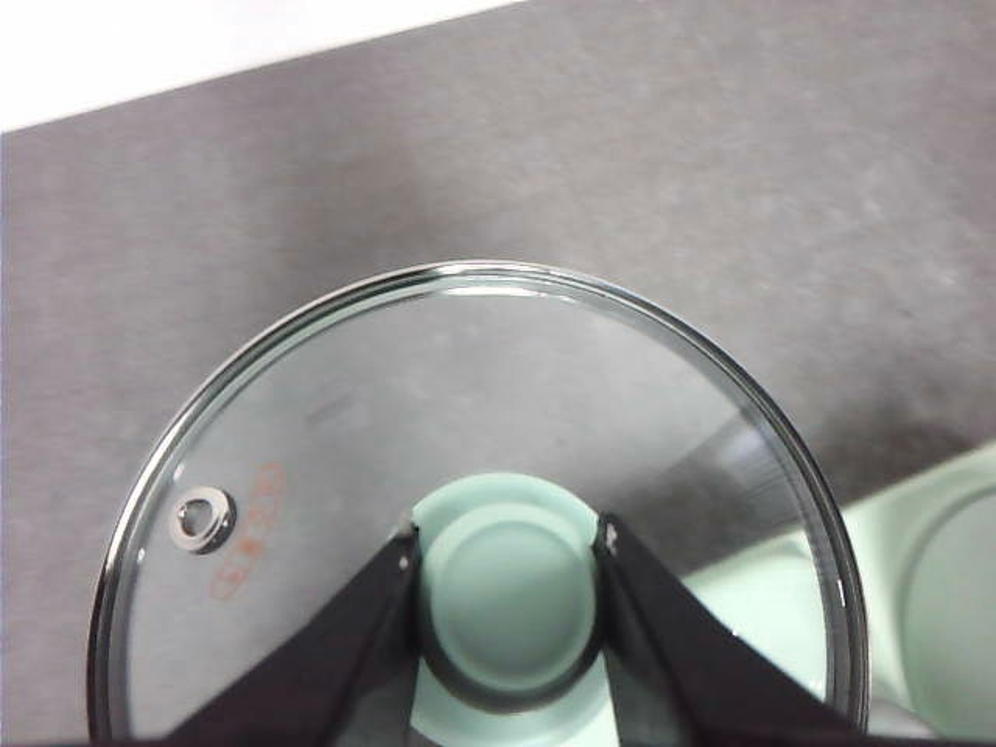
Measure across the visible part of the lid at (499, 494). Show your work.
Actual span: about 14.6 cm
Edges: (126, 504), (823, 487)
Apparent span = sqrt((823 - 126)^2 + (504 - 487)^2) = 697 px
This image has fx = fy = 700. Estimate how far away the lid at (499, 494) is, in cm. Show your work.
Distance from the camera = focal length * actual span / apparent span = 700 * 14.6 / 697 = 14.7 cm
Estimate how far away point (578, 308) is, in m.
0.172
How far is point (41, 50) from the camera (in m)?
0.410
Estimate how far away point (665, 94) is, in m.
0.461
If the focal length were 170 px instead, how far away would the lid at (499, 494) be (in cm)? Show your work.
Distance from the camera = focal length * actual span / apparent span = 170 * 14.6 / 697 = 3.6 cm
